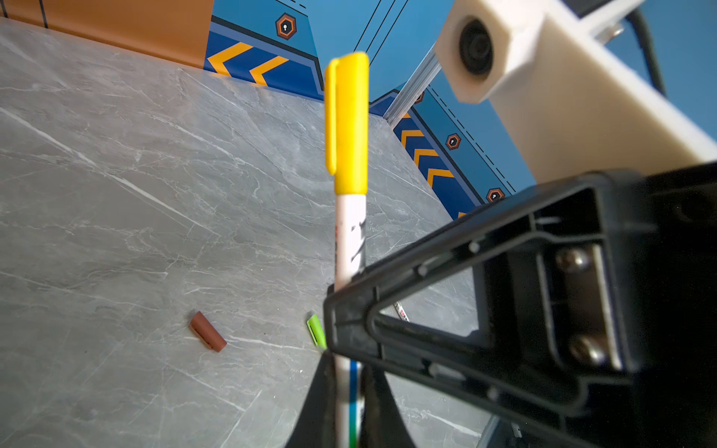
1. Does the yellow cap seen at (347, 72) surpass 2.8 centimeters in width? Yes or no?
No.
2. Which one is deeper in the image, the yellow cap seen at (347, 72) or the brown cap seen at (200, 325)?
brown cap
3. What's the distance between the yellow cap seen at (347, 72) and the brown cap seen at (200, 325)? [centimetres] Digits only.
26.4
